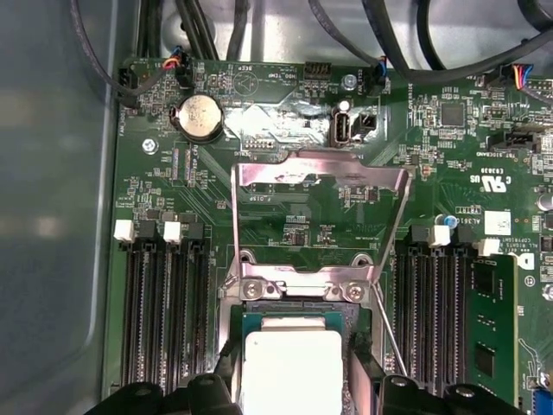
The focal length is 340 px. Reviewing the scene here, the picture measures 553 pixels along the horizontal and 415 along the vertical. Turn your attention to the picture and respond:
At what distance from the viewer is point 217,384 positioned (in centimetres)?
9.9

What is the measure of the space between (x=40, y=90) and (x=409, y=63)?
17.0cm

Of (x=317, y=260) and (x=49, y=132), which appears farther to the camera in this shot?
(x=317, y=260)

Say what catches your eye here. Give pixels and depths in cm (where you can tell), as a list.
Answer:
- raised metal load plate (316, 166)
- cpu (291, 367): 14.4 cm

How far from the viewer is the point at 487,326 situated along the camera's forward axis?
0.469ft

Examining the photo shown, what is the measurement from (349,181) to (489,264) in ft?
0.23

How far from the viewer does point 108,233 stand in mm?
158

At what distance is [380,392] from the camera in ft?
0.34

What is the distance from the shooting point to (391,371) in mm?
158

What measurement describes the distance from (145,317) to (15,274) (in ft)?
0.21

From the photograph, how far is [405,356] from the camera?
0.519 ft

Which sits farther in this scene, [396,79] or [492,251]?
[396,79]

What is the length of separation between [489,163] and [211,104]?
0.14 meters

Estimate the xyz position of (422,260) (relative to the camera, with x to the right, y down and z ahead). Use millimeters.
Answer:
(68, 22, 158)

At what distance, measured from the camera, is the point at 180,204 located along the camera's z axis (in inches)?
6.37

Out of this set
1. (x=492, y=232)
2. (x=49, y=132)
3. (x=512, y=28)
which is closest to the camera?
(x=49, y=132)

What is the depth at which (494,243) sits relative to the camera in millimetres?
143

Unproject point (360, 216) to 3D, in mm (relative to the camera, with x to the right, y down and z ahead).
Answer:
(41, 2, 164)
